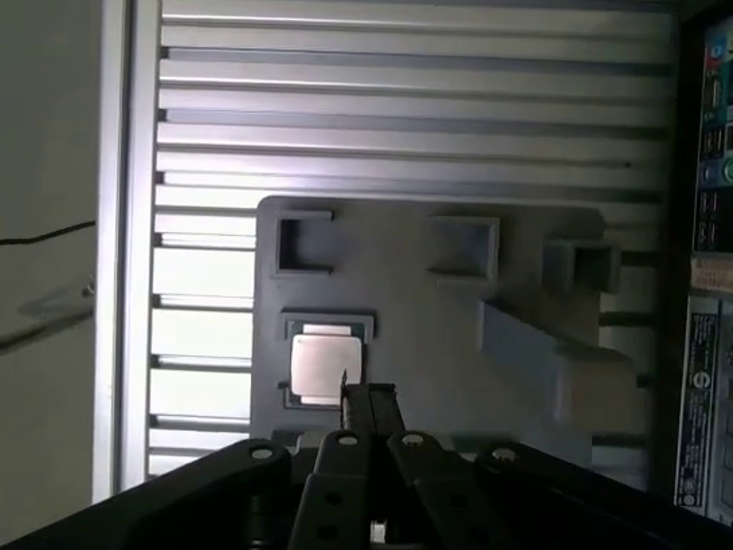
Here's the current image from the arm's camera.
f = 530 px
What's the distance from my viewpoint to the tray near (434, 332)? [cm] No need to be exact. The camera sees the tray near (434, 332) at a depth of 33 centimeters.
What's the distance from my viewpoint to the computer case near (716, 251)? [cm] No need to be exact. The camera sees the computer case near (716, 251) at a depth of 30 centimeters.
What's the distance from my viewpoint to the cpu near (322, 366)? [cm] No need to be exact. The camera sees the cpu near (322, 366) at a depth of 32 centimeters.
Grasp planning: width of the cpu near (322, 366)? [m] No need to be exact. The estimated width of the cpu near (322, 366) is 0.04 meters.
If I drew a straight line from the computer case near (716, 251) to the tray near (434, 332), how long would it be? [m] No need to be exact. Going straight from the computer case near (716, 251) to the tray near (434, 332) covers 0.16 meters.
